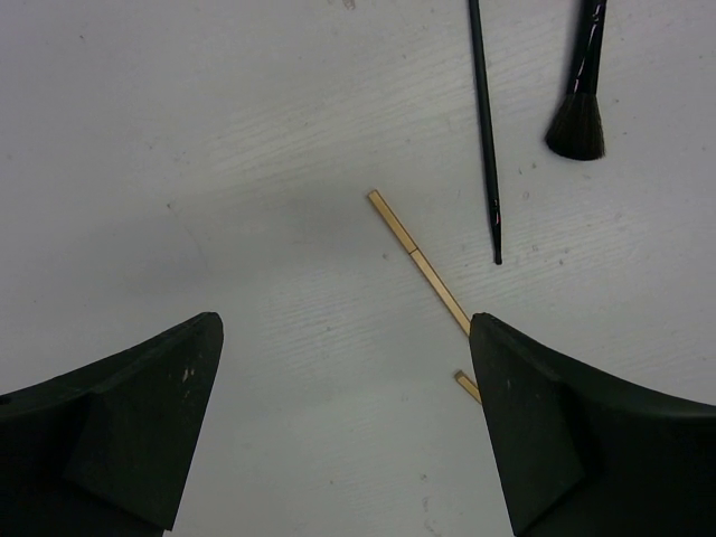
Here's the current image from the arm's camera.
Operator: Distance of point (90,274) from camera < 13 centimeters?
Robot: no
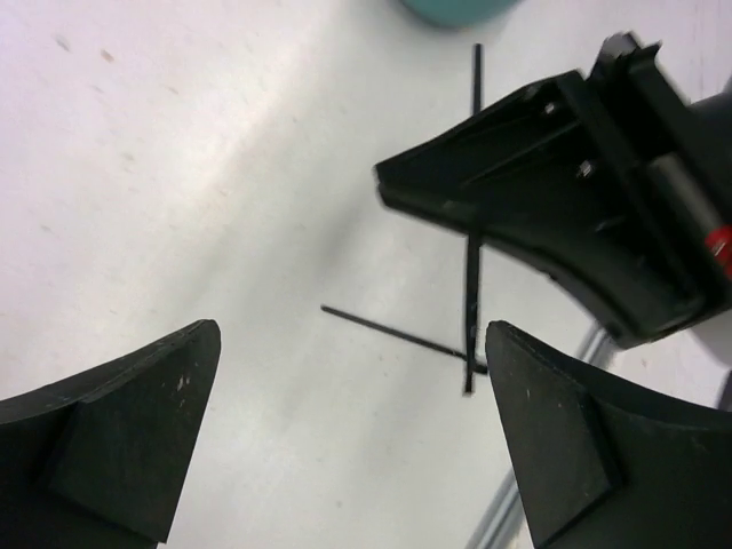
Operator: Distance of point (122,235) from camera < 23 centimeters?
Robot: no
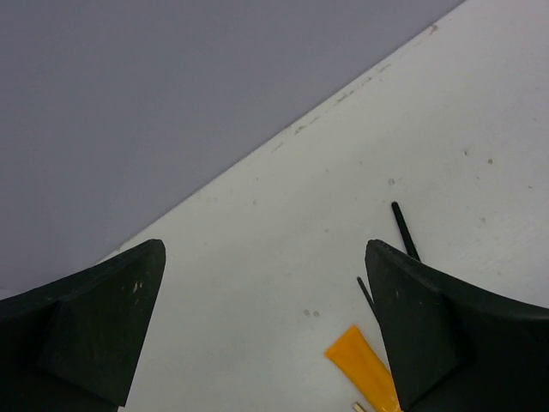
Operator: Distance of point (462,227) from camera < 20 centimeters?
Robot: no
